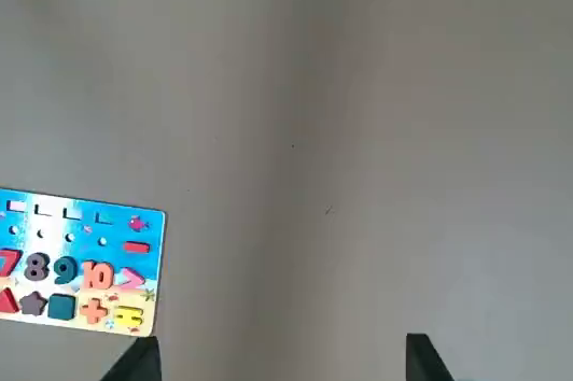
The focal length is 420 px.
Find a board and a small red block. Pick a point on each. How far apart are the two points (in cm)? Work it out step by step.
Board: pixel (51, 259), depth ≈ 56.9 cm
Small red block: pixel (4, 302), depth ≈ 57.2 cm
Difference in the image plane ≈ 8.9 cm
Depth difference = 57.2 - 56.9 = 0.3 cm
Total distance = sqrt(difference in the image plane^2 + depth difference^2) = sqrt(8.9^2 + 0.3^2) = 8.9 cm
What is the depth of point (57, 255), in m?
0.569
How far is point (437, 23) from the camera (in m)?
0.565
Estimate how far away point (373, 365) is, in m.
0.591
